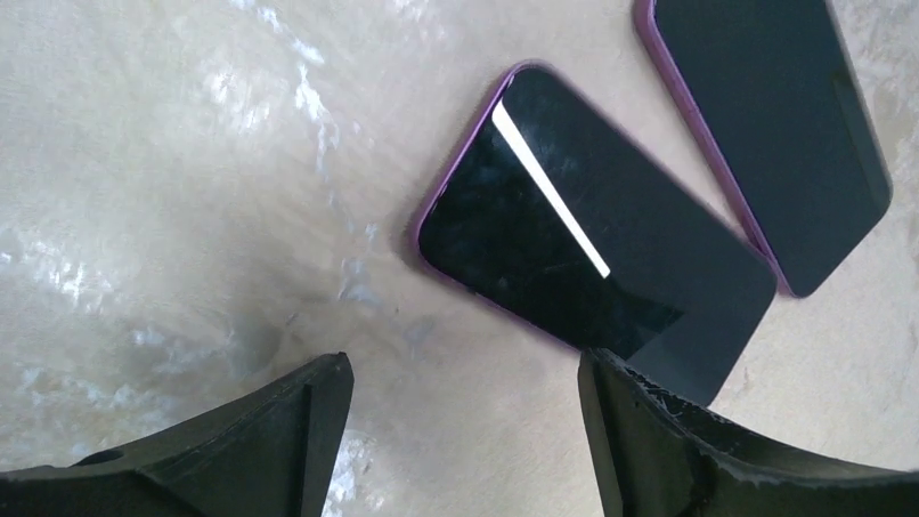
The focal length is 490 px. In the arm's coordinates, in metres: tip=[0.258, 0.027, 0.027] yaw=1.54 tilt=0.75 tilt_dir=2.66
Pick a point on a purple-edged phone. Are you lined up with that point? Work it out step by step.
Purple-edged phone: at (593, 245)
Spot straight below the gripper: (449, 346)
Offset right in the image ≈ 0.049 m
Offset up in the image ≈ 0.033 m
Image right, in the arm's axes = (cos(yaw), sin(yaw)) = (cos(1.54), sin(1.54)) = (0.031, 1.000)
Image up, in the arm's axes = (-sin(yaw), cos(yaw)) = (-1.000, 0.031)
Move = offset right × image right + offset up × image up = 0.049 × (0.031, 1.000) + 0.033 × (-1.000, 0.031) = (-0.031, 0.050) m
New position = tip + move = (0.258, 0.027) + (-0.031, 0.050) = (0.227, 0.077) m
Distance to move = √((-0.031)² + 0.050²) = 0.059 m
Lined up (within 0.02 m)? 0.059 ≥ 0.02, so no
